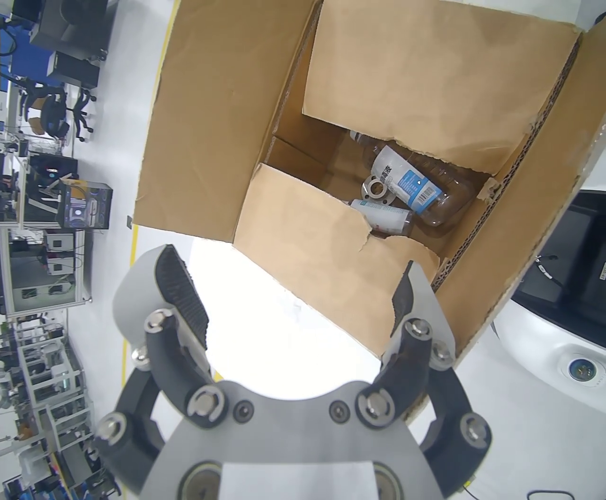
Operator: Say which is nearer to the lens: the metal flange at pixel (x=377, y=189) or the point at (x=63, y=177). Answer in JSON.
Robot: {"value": "metal flange at pixel (x=377, y=189)"}
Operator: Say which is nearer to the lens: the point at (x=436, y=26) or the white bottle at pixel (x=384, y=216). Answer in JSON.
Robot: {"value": "point at (x=436, y=26)"}
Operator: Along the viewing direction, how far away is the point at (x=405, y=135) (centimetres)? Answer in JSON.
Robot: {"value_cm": 22.1}
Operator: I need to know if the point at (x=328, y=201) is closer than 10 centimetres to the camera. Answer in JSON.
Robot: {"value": false}
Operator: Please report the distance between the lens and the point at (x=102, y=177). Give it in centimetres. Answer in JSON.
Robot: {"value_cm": 242.2}
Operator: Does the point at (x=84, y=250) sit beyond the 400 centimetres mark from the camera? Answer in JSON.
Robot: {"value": false}
